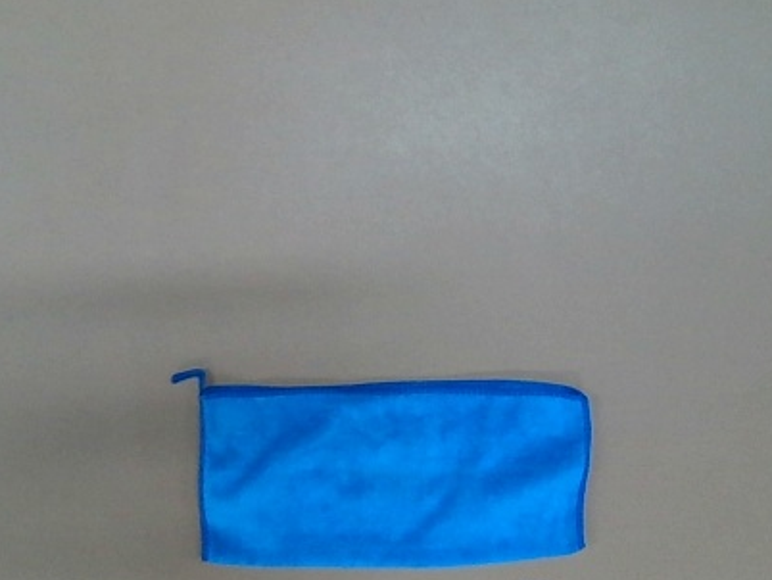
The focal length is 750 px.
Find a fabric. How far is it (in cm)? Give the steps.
Location: (398, 471)
Edges: (199, 467), (585, 479)
Span in pixels = √((585 − 199)² + (479 − 467)²) = 386 px
Real span ≈ 29.9 cm
Depth = focal length × real span / span in pixels = 750 × 29.9 / 386 = 58.1 cm
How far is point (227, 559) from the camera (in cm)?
59.1
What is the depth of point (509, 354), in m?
0.56
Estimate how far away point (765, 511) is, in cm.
58.0
